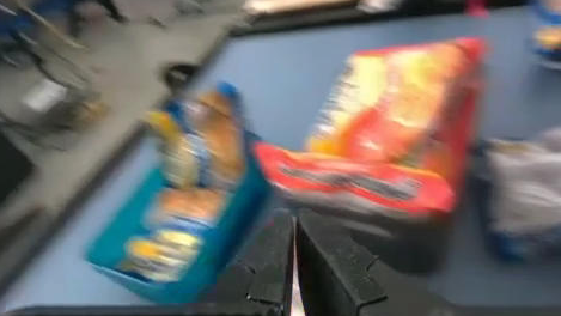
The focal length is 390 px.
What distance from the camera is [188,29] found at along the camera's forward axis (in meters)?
3.522

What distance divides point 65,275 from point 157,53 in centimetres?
320.2

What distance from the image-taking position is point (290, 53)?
665mm

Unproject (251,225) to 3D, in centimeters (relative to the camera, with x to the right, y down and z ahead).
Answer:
(-3.0, 7.0, 40.0)

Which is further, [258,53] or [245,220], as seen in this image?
[258,53]

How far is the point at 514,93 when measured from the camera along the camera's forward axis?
42.6 cm

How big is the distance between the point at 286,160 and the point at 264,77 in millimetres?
366

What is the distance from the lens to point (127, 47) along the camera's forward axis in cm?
372.3

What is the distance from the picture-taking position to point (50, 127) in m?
2.913

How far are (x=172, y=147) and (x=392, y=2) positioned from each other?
1.450 ft

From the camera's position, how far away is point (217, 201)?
0.404 m

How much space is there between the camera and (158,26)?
3861mm

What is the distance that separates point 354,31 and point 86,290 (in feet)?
1.778

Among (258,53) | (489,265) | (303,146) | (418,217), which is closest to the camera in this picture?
(418,217)

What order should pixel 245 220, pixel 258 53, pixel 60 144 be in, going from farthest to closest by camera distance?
pixel 60 144
pixel 258 53
pixel 245 220

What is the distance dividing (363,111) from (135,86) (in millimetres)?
2968

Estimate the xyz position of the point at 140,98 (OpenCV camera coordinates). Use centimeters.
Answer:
(-103.0, -43.5, 278.6)

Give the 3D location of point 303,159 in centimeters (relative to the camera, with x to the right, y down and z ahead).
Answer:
(1.6, 0.1, 29.0)

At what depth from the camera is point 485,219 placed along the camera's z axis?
0.331 m

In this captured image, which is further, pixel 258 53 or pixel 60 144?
pixel 60 144

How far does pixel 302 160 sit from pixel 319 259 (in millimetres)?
213

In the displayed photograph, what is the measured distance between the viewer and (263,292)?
6.2 centimetres

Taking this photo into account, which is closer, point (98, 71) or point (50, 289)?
point (50, 289)
